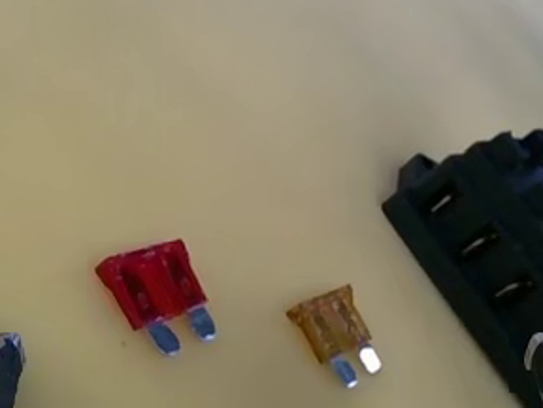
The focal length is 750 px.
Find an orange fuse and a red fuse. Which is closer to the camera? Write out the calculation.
Orange fuse: at (336, 329), depth ≈ 14.7 cm
Red fuse: at (157, 286), depth ≈ 12.5 cm
Compare the depths: 12.5 < 14.7
Answer: red fuse
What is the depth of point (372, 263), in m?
0.177
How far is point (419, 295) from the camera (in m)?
0.181
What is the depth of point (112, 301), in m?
0.122
